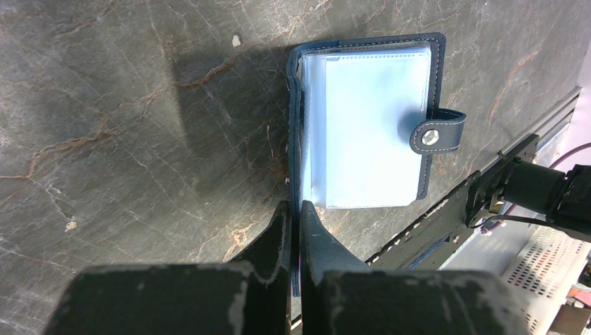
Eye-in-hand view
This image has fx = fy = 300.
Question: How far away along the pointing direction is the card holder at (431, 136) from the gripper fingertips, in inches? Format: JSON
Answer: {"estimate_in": 1.3}

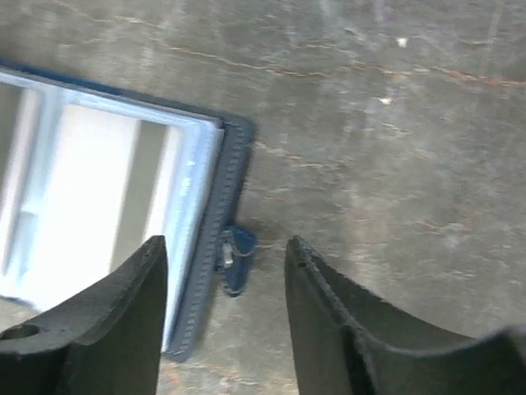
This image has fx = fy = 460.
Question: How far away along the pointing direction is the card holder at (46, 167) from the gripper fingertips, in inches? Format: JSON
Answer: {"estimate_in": 1.9}

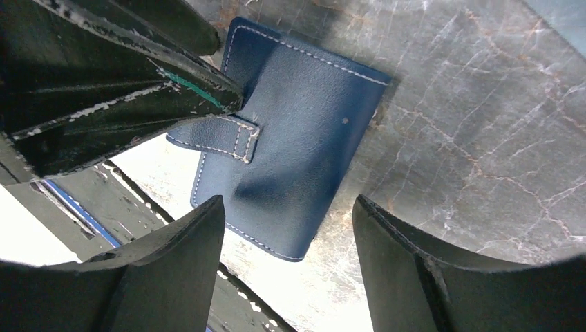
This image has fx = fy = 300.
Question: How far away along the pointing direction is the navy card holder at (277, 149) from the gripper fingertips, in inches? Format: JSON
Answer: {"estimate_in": 0.6}

